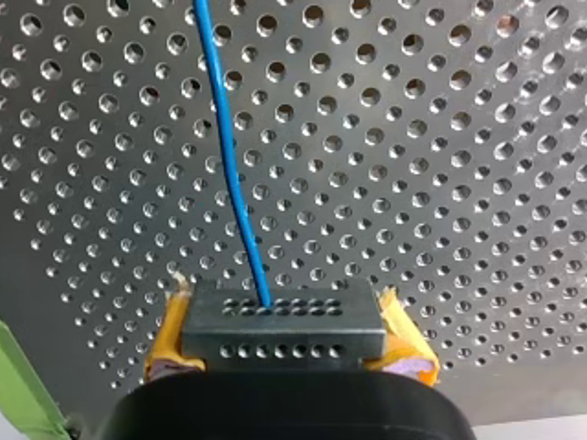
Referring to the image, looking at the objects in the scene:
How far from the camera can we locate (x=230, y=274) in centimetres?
32.0

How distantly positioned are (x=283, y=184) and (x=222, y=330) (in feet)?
0.602

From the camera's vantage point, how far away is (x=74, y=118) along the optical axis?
26.3 centimetres

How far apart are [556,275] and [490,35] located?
0.148 m

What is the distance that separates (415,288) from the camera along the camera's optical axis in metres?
0.324

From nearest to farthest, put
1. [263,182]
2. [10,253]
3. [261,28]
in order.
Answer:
1. [261,28]
2. [263,182]
3. [10,253]

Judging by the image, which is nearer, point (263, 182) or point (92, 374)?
point (263, 182)

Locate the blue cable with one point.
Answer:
[232,154]

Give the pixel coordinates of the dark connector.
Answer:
(285, 318)

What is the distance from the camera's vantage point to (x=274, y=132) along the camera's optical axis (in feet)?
0.885

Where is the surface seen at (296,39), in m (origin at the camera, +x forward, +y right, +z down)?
(0.245, 0.001, -0.079)

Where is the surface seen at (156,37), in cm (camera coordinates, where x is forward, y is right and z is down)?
(24.2, -6.0, -8.0)

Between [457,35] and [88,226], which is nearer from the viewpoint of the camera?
[457,35]

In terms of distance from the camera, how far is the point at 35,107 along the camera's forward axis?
259 mm

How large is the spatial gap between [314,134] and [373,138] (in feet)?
0.096

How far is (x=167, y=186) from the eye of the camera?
0.284 m

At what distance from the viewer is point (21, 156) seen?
0.273 meters

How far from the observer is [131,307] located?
33.0 cm

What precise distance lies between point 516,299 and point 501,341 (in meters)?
0.035
